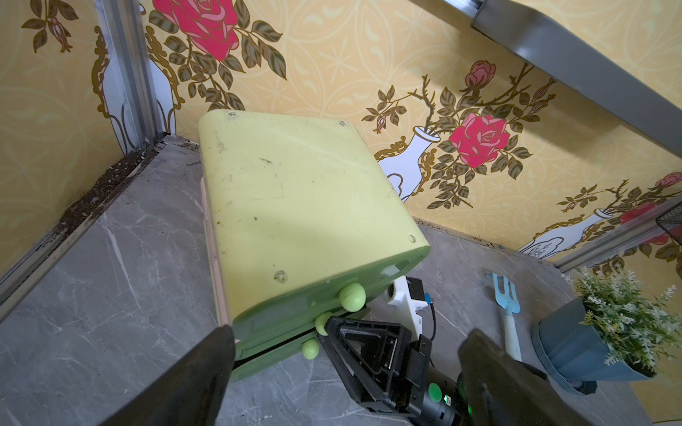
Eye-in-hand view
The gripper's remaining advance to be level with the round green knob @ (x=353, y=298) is 4 inches.
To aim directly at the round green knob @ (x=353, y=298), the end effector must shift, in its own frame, down.
